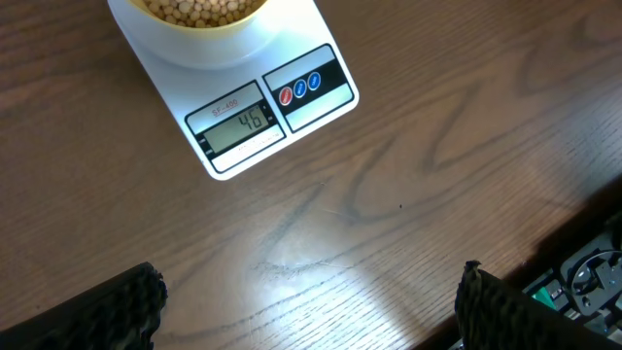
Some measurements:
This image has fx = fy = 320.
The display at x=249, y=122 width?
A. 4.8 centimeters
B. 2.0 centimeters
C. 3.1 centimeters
B
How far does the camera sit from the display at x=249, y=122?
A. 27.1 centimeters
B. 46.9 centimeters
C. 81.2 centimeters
A
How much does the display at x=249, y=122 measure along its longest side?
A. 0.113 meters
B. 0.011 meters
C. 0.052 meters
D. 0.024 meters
C
